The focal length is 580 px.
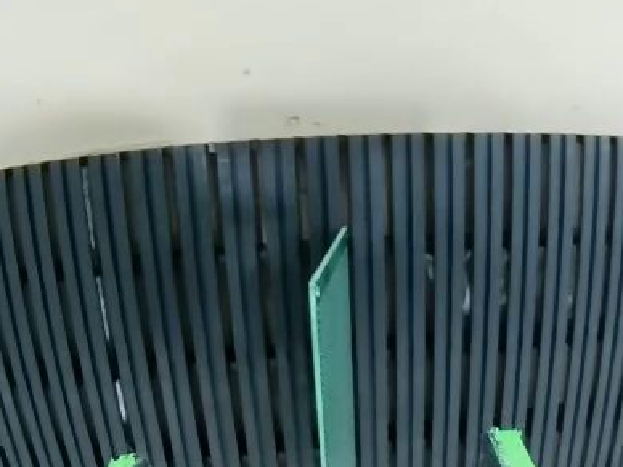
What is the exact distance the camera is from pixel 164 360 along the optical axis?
0.710 ft

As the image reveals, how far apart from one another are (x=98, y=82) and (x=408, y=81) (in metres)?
0.122

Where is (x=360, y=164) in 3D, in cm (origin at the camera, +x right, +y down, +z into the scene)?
(1.7, -2.5, 20.9)

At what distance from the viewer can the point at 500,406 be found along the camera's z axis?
23.2 centimetres

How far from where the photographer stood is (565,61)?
8.93 inches

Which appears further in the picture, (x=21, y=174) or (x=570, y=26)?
(x=570, y=26)

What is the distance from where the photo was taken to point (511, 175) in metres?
0.215

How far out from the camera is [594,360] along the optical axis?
232 mm

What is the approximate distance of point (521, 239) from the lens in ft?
0.712

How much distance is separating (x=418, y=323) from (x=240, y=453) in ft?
0.300

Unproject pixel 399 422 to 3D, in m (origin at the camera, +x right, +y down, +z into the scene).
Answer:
(0.036, 0.078, 0.229)

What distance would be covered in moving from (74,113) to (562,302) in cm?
21.2

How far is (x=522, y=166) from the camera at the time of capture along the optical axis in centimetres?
21.2

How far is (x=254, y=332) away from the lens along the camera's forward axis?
0.218 m

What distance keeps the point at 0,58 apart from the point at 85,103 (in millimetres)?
45

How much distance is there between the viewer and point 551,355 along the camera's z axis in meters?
0.230

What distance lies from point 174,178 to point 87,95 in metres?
0.054

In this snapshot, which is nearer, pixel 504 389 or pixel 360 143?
pixel 360 143

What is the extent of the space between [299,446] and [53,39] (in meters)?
0.195

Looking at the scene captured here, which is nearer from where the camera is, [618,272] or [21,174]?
[21,174]

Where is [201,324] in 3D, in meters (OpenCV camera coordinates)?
(-0.042, 0.034, 0.215)
